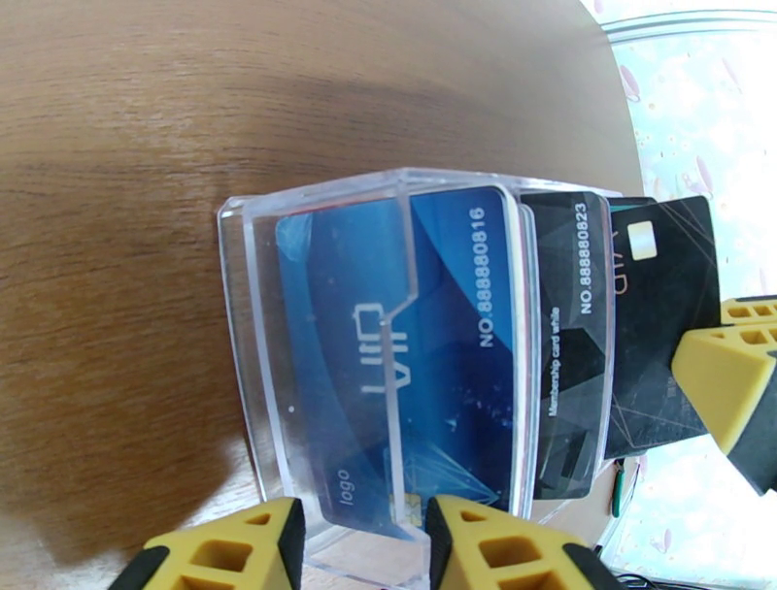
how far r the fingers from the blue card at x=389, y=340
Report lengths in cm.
around 4.3 cm

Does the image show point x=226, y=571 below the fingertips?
yes

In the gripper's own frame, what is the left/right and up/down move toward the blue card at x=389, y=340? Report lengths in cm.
right by 0.1 cm; up by 4.1 cm

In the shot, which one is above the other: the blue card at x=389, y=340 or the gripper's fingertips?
the blue card at x=389, y=340

